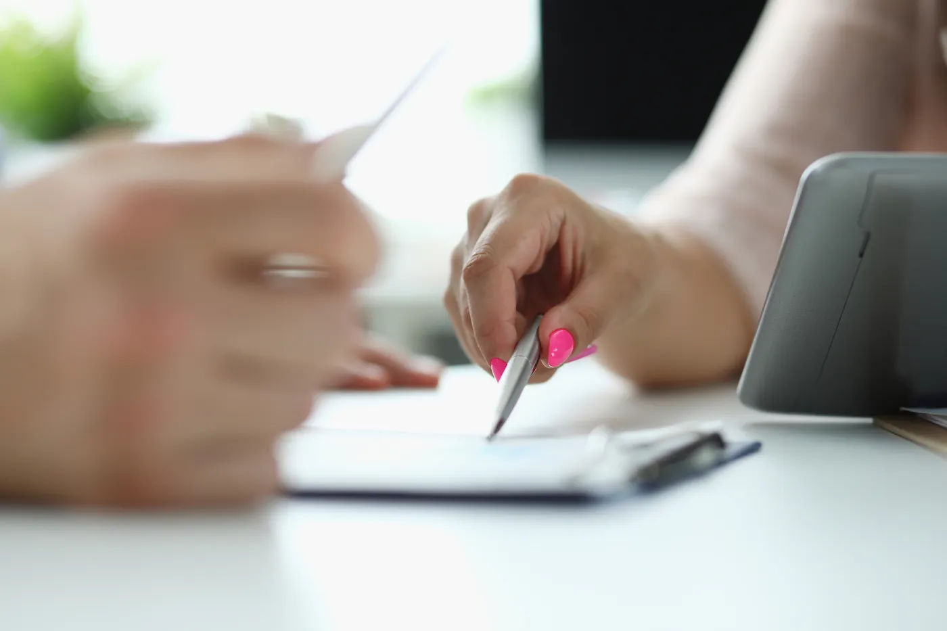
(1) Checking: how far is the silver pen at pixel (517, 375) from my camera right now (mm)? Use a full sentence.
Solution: Seen from the camera, the silver pen at pixel (517, 375) lies at a depth of 676mm.
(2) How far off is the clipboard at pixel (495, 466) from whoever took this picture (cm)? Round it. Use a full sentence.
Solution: In camera coordinates, the clipboard at pixel (495, 466) has a depth of 61cm.
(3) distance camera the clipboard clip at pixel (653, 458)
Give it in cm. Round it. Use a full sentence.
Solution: In camera coordinates, the clipboard clip at pixel (653, 458) has a depth of 61cm.
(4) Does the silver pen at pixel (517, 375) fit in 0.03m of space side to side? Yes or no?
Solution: yes
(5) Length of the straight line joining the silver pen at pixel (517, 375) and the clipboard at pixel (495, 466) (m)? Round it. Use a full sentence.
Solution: The real-world distance between the silver pen at pixel (517, 375) and the clipboard at pixel (495, 466) is approximately 0.08m.
